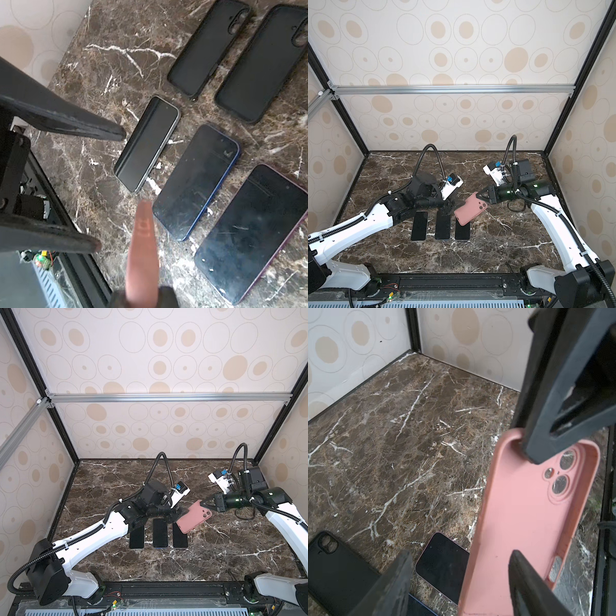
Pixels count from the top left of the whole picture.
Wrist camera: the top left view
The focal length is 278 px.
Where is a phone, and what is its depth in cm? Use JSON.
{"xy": [254, 233], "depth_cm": 31.6}
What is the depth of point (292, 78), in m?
0.340
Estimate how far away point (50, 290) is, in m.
0.510
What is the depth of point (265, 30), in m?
0.376
